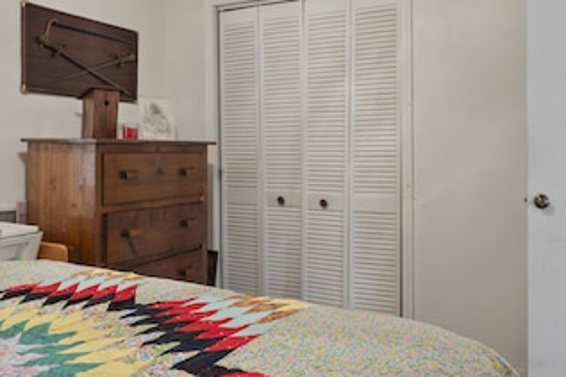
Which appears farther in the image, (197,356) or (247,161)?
(247,161)

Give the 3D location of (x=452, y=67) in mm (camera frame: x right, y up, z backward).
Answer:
(880, 629, -2749)

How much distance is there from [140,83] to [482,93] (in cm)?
205

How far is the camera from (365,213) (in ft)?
10.1

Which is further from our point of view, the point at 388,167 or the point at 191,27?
the point at 191,27

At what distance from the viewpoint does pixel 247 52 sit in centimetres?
340

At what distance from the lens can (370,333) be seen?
118 centimetres

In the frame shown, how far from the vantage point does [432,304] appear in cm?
286

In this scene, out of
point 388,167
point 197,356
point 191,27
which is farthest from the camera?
point 191,27

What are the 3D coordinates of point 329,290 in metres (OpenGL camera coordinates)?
(0.28, -0.59, -3.20)

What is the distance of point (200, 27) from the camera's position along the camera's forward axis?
3.50m

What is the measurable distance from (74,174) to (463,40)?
6.55 ft

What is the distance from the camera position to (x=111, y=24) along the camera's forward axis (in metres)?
3.21

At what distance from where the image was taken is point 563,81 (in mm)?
2317

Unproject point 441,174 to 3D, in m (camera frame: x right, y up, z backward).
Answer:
(0.83, 0.08, -2.80)

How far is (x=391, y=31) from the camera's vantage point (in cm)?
293

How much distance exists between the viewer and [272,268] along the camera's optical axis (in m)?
3.39

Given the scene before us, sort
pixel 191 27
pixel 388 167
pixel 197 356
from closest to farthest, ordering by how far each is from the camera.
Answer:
1. pixel 197 356
2. pixel 388 167
3. pixel 191 27

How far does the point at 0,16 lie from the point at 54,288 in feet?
5.51

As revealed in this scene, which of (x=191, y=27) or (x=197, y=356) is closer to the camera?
(x=197, y=356)

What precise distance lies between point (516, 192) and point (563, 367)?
0.81 meters

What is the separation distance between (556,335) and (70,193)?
2.27 meters

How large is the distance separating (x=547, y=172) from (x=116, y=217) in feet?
6.40
